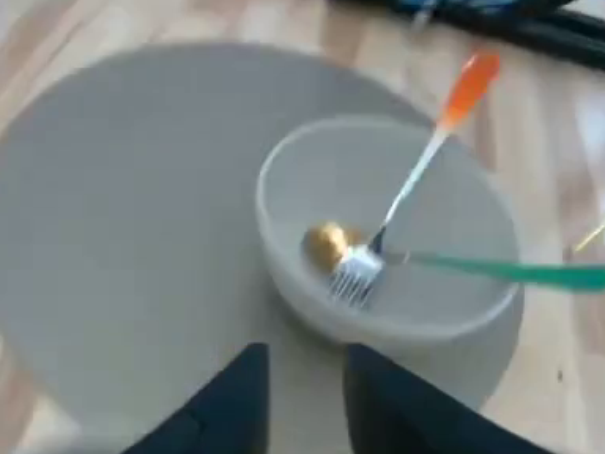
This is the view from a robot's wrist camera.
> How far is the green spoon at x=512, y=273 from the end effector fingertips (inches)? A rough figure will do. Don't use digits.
Eight inches
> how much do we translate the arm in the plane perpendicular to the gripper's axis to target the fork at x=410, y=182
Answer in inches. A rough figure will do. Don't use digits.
Right three inches, up zero inches
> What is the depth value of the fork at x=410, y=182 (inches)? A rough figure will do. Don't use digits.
Thirteen inches
